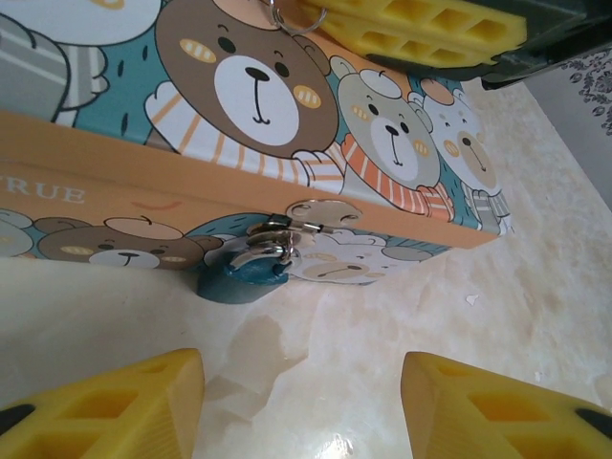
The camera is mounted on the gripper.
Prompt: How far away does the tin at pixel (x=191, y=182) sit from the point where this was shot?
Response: Roughly 0.08 meters from the viewpoint.

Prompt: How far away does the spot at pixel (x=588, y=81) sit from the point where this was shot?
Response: Roughly 0.54 meters from the viewpoint.

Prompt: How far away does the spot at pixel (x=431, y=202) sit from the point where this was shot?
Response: Roughly 0.11 meters from the viewpoint.

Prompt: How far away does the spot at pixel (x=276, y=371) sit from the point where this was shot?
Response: Roughly 0.14 meters from the viewpoint.

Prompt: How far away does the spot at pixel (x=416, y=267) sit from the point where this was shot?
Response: Roughly 0.22 meters from the viewpoint.

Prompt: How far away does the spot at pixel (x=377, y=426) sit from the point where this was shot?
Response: Roughly 0.16 meters from the viewpoint.

